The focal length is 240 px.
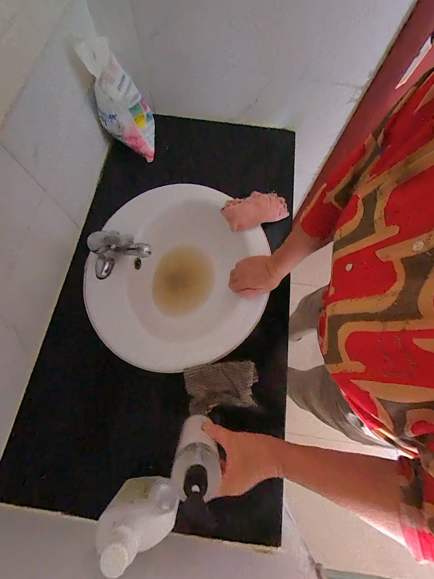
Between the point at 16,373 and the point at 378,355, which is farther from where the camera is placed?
the point at 16,373

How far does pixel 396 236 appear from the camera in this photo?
235 millimetres

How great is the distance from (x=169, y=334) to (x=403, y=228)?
492 mm

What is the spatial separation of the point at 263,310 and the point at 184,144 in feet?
2.001

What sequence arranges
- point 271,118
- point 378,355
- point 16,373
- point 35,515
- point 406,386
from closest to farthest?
1. point 406,386
2. point 378,355
3. point 35,515
4. point 16,373
5. point 271,118

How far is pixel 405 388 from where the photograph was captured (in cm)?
20.1

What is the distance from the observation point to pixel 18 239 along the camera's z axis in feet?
1.647

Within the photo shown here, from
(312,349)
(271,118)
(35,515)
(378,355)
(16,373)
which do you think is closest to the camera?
(378,355)

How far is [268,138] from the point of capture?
0.786m

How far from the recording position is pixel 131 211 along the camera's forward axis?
625mm

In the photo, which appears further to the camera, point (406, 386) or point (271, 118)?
point (271, 118)

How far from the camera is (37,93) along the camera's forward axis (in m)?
0.524

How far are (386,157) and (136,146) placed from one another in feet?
2.146

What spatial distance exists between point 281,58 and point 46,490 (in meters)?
1.039

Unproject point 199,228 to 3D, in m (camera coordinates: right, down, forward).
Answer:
(-0.051, -0.178, 0.680)

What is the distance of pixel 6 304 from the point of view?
0.505 meters

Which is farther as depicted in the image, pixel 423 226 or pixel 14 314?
pixel 14 314

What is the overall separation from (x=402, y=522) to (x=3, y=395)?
67.2cm

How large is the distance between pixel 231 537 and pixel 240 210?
0.690 m

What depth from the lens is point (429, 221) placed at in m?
0.206

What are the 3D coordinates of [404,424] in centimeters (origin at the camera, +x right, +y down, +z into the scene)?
(17.3, 12.5, 21.7)

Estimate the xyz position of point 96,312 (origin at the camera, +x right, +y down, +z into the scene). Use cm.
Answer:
(-28.1, 5.4, 55.0)

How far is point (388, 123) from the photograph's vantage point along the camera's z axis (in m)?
0.275
